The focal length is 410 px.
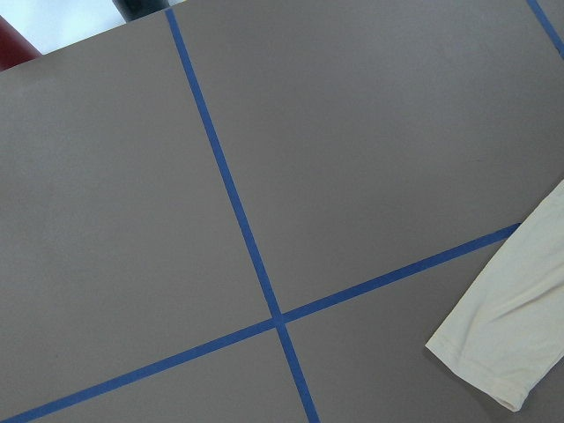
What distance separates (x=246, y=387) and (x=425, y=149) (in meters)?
0.31

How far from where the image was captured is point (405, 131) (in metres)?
0.45

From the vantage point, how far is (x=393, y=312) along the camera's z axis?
40.9 centimetres

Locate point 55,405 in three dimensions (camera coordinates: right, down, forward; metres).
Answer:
(-0.231, 0.195, 0.414)

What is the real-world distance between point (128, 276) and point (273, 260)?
15.7 cm

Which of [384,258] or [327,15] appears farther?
[327,15]

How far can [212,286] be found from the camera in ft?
1.41

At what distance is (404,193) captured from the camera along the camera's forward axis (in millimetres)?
435

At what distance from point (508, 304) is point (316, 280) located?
0.617ft

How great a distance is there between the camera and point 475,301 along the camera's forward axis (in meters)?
0.40

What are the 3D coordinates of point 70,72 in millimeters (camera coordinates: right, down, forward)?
(-259, -173, 501)

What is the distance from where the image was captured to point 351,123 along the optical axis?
458 millimetres

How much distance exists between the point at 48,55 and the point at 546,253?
0.61m

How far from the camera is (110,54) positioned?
502 millimetres

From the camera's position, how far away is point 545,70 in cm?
45.4

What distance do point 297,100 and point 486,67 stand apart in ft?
0.71

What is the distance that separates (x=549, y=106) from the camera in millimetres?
445

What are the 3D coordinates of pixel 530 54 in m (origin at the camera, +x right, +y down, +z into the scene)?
(0.280, -0.180, 0.460)

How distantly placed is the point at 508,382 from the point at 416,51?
1.184 feet

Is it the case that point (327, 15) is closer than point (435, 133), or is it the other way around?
point (435, 133)

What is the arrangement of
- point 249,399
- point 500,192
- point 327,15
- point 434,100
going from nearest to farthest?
point 249,399 < point 500,192 < point 434,100 < point 327,15

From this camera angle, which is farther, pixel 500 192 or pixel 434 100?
pixel 434 100

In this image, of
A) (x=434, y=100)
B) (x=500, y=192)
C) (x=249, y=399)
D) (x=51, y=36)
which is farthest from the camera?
(x=51, y=36)
